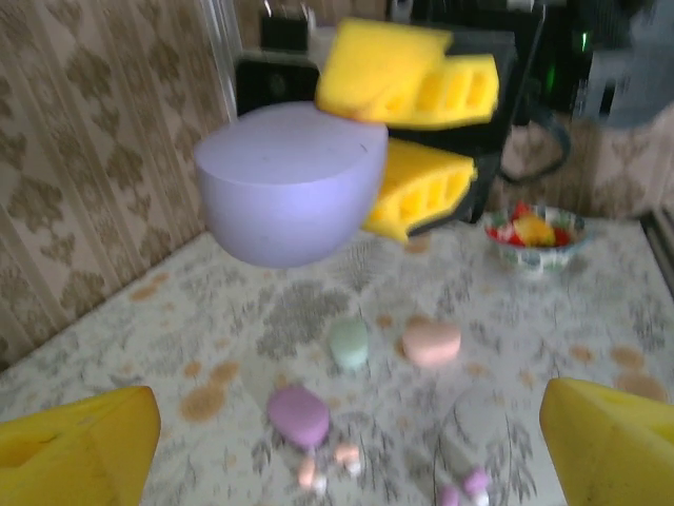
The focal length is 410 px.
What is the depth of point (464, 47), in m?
0.120
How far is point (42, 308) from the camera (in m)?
0.530
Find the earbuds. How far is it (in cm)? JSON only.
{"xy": [306, 472], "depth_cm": 31.3}
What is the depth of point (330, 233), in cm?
9.3
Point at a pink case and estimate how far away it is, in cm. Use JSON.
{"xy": [433, 342], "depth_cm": 40.4}
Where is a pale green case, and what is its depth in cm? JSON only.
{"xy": [349, 342], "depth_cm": 41.7}
